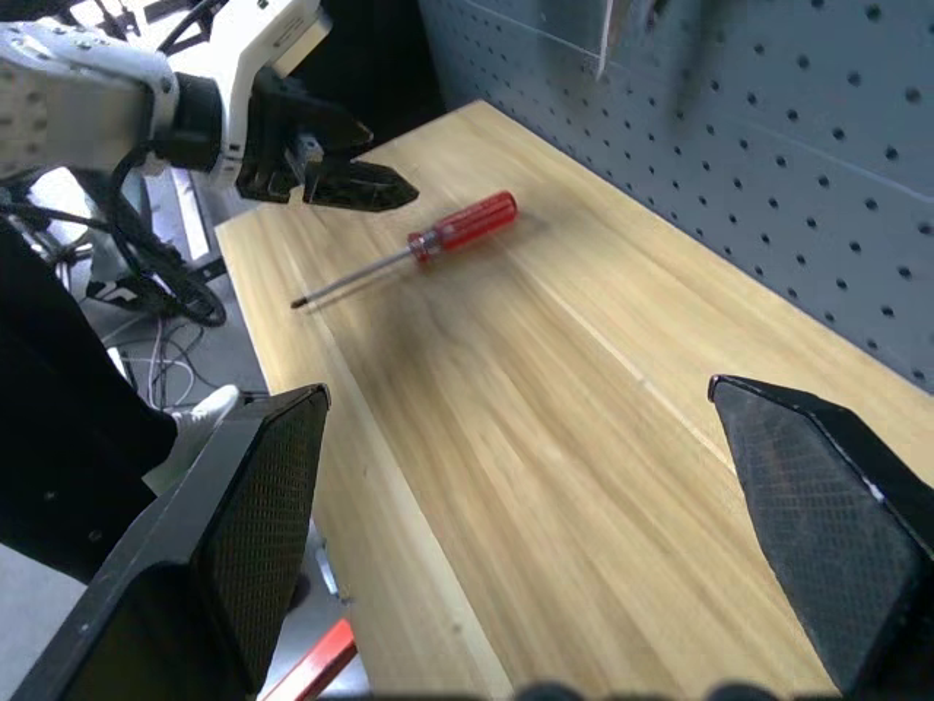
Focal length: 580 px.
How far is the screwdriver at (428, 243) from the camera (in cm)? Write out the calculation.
Physical size ~ 18.3 cm
Opposite edges: (295, 309), (514, 202)
Size in pixels = sqrt((514 - 295)**2 + (309 - 202)**2) = 244 px
Depth = focal length * physical size / size in pixels = 580 * 18.3 / 244 = 43.5 cm
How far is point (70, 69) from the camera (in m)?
0.25
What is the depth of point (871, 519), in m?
0.06
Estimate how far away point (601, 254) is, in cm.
39.3
